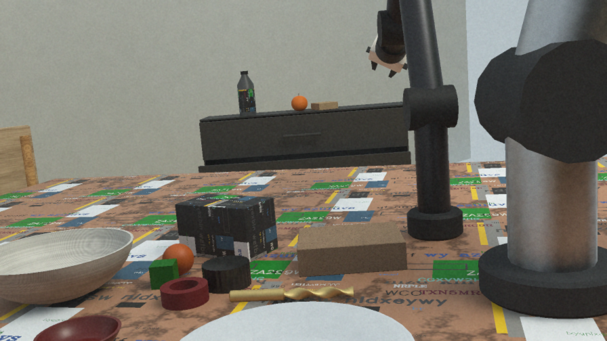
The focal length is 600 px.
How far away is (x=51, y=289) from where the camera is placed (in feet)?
2.13

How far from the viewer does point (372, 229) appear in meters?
0.76

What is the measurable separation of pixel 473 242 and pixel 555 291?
253 millimetres

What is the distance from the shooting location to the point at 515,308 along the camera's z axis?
1.845 feet

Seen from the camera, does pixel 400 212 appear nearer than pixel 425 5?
No

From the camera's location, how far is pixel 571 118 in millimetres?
521

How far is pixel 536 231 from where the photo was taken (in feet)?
1.86

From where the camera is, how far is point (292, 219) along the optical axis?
992 millimetres

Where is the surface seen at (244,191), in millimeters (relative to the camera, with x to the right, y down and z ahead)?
(-124, 45, 1262)

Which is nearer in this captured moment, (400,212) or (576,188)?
(576,188)

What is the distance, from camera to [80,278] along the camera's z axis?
65.7cm

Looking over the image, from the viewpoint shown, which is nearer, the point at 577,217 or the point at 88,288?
the point at 577,217

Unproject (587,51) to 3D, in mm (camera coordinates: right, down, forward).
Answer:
(243, -103, 512)

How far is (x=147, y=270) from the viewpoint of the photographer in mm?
785

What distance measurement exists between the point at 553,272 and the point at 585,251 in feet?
0.12

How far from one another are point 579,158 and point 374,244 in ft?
0.84

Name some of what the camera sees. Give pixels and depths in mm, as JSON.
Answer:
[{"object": "cap", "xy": [227, 273], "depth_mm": 673}, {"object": "block", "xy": [162, 272], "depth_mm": 705}, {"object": "box", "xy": [227, 225], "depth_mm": 786}]

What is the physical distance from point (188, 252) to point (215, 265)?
0.224 feet
